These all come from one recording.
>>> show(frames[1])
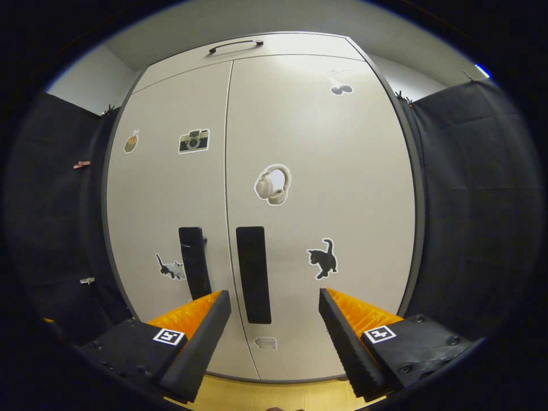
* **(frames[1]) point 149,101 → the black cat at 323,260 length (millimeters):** 426
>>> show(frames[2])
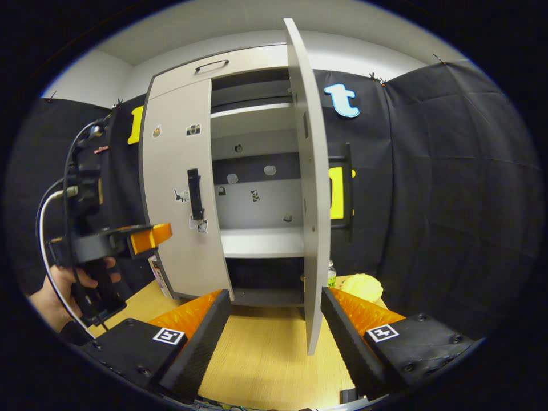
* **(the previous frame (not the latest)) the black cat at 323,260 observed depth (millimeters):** 211
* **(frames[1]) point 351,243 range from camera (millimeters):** 208
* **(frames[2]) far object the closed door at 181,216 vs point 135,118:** point 135,118
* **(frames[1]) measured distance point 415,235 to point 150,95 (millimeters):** 532
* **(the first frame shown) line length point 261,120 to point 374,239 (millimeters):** 227
